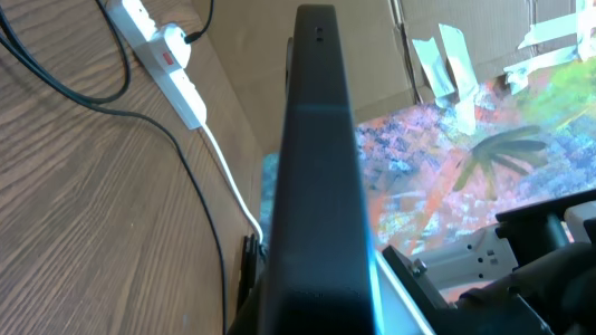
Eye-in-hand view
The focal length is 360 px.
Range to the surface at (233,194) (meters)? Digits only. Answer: 0.660
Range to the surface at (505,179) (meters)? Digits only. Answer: 1.140
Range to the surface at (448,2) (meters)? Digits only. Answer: 0.851
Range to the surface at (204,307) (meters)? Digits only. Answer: 0.433
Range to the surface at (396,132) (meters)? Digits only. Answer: 1.026
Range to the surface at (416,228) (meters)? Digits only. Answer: 1.224
